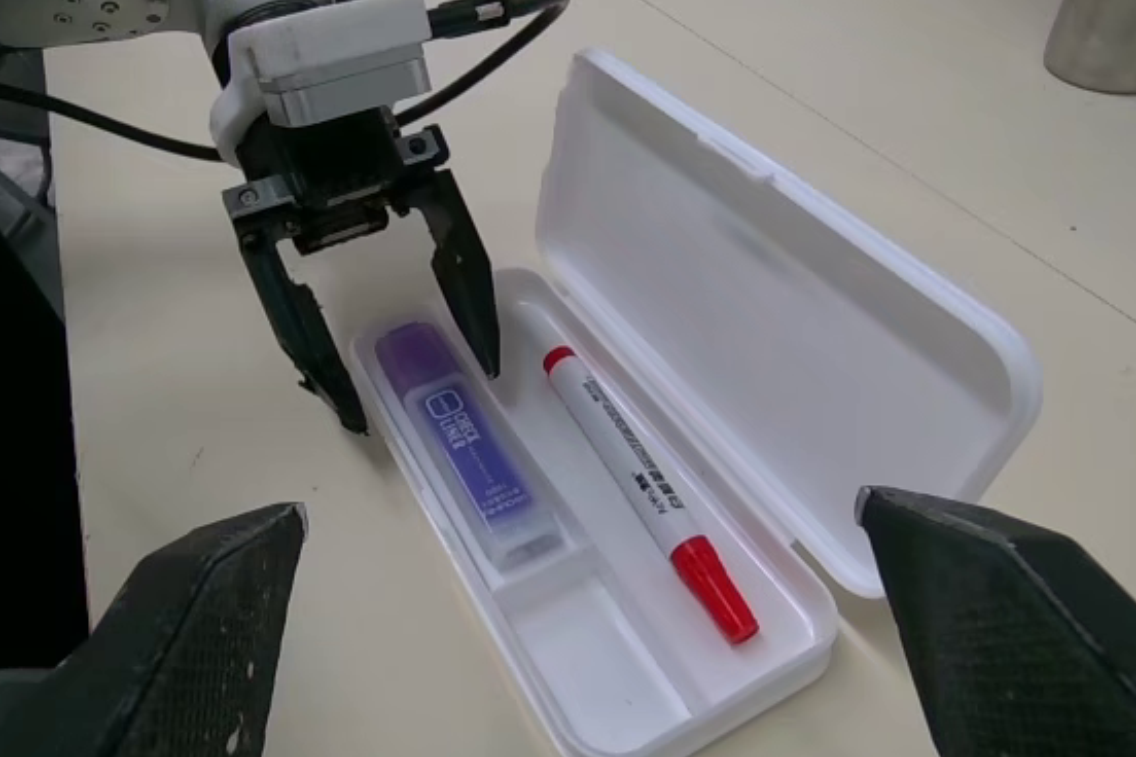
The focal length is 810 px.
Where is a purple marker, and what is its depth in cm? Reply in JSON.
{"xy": [513, 527], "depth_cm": 25.7}
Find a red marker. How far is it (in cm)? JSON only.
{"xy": [620, 447], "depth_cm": 27.4}
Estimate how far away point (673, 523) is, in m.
0.252
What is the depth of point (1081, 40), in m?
0.413
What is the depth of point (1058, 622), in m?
0.067
